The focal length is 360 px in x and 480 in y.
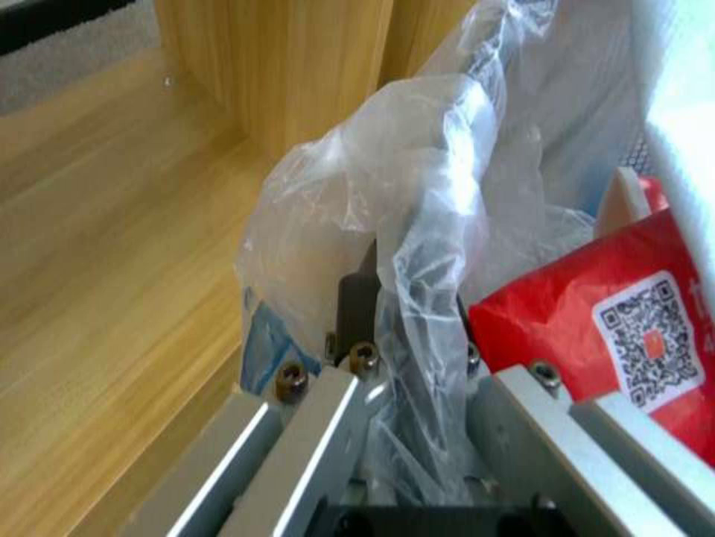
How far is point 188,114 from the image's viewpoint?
52.0 centimetres

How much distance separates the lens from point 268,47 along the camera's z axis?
0.403 m

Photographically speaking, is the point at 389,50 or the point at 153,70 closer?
the point at 389,50

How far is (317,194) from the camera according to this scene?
149 millimetres

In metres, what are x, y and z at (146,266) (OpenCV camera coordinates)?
(-0.241, -0.004, 0.414)

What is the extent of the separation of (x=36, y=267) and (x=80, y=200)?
0.076 meters

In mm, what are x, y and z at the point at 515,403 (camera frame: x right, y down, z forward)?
(38, 24, 86)

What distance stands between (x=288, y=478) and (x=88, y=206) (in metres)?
0.481

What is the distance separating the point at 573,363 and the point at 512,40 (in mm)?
107

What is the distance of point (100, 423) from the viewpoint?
1.118 feet

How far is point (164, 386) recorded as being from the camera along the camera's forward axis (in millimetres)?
367

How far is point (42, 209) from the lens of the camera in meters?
0.416

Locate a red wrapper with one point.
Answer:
(595,329)

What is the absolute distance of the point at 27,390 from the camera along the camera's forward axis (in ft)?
1.106

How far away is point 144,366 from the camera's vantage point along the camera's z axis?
1.214 feet

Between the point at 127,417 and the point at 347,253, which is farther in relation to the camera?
the point at 127,417

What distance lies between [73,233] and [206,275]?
0.155 metres
